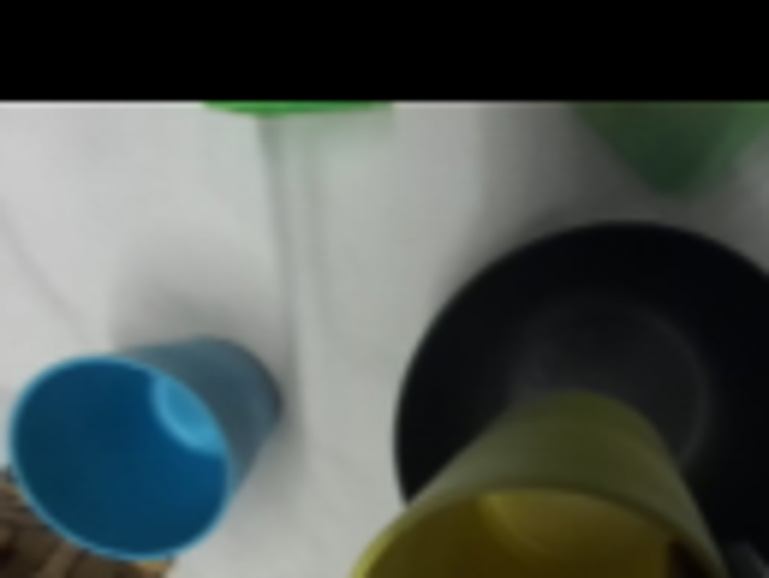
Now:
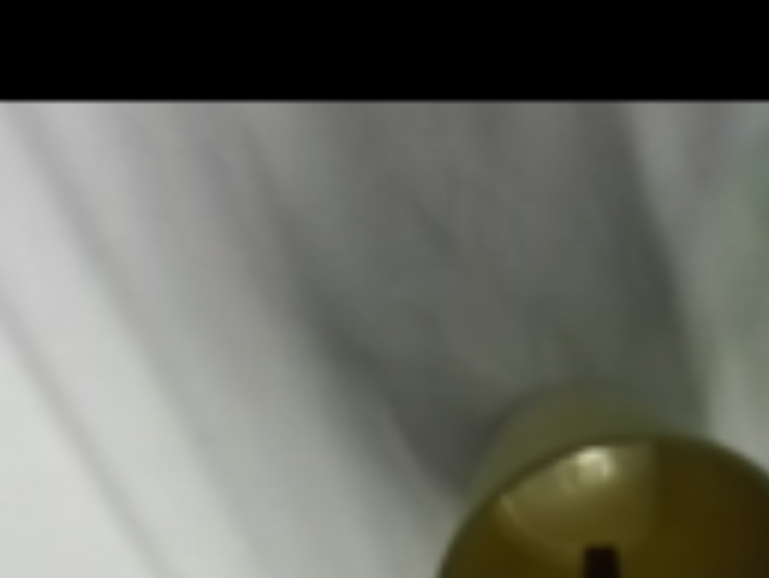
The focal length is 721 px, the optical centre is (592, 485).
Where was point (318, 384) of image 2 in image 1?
out of view
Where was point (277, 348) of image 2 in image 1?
out of view
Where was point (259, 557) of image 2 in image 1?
out of view
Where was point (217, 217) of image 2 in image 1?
out of view
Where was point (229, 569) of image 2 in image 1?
out of view
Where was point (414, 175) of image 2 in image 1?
out of view
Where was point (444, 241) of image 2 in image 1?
out of view
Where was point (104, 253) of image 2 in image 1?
out of view
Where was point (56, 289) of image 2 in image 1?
out of view
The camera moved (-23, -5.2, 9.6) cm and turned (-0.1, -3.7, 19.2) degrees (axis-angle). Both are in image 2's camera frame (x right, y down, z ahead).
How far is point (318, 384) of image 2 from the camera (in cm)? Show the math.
Match in image 1: out of view, so can't triangulate
Depth by eye ≈ 19.7 cm
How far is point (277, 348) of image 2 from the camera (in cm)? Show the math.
Match in image 1: out of view, so can't triangulate
Depth by eye ≈ 19.2 cm
